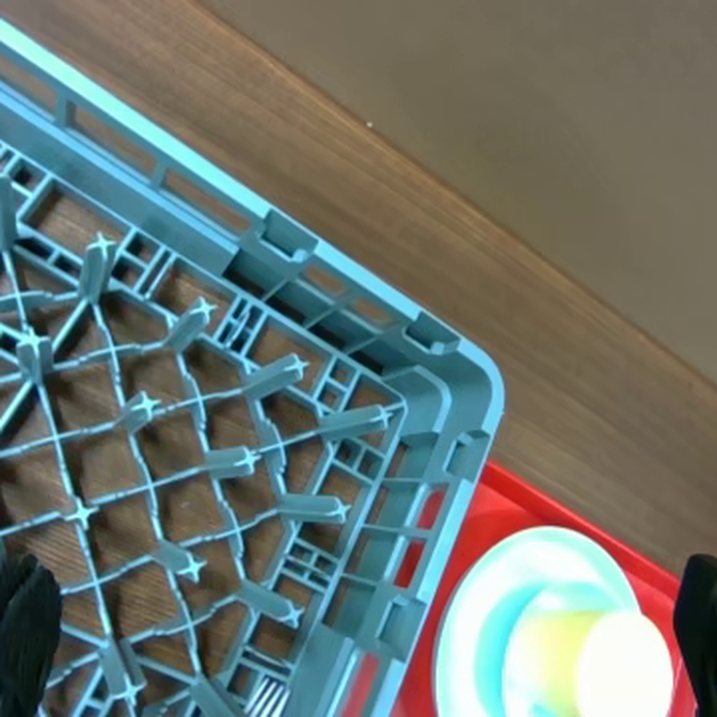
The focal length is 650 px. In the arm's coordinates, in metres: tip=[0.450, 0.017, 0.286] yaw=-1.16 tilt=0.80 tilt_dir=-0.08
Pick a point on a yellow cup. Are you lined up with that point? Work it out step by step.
Yellow cup: pixel (586, 660)
Going straight down, the gripper lands at: (128, 531)
Error right in the picture ~ 0.241 m
Error up in the picture ~ -0.070 m
Picture right, in the arm's axes = (cos(yaw), sin(yaw)) = (cos(-1.16), sin(-1.16)) = (0.399, -0.917)
Picture up, in the arm's axes = (-sin(yaw), cos(yaw)) = (0.917, 0.399)
Move = error right * picture right + error up * picture up = 0.241 * (0.399, -0.917) + (-0.070) * (0.917, 0.399) = (0.032, -0.249) m
New position = tip + move = (0.450, 0.017) + (0.032, -0.249) = (0.482, -0.232) m
Distance to move = sqrt(0.032**2 + (-0.249)**2) = 0.251 m
Lined up (within 0.02 m)? 0.251 >= 0.02, so no
